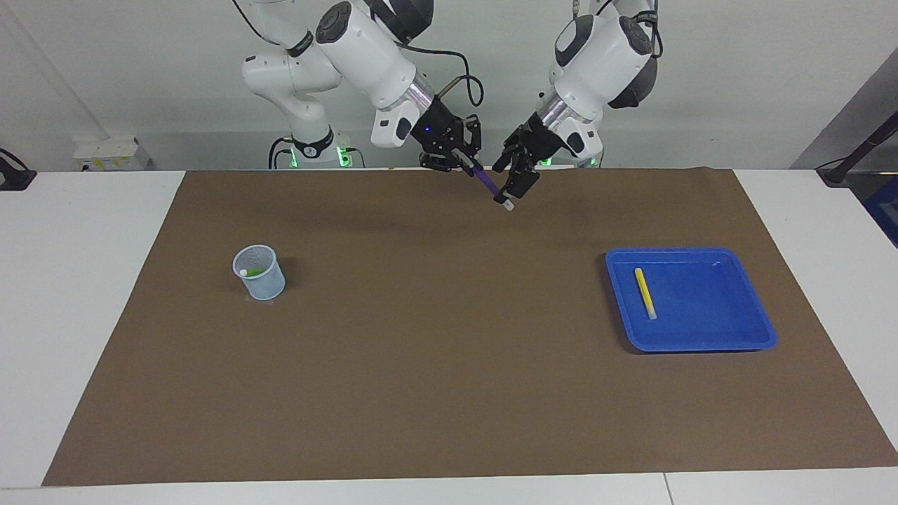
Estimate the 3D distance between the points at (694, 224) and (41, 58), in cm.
224.9
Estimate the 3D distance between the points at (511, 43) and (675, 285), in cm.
108.2
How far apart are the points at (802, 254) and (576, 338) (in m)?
0.667
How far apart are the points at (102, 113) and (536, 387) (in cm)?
199.0
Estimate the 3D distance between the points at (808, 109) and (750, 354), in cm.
160.6
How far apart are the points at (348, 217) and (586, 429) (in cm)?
75.3
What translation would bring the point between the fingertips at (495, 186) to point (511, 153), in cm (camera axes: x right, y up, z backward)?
2.7, 5.9, 2.2
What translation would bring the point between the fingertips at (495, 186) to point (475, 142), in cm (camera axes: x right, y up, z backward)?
-4.5, 6.5, 8.4
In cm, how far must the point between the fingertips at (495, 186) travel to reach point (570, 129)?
20.0
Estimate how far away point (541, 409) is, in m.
0.860
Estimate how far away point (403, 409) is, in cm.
85.5
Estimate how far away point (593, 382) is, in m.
0.893
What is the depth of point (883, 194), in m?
2.135
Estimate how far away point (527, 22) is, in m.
1.541
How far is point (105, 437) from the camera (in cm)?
81.3
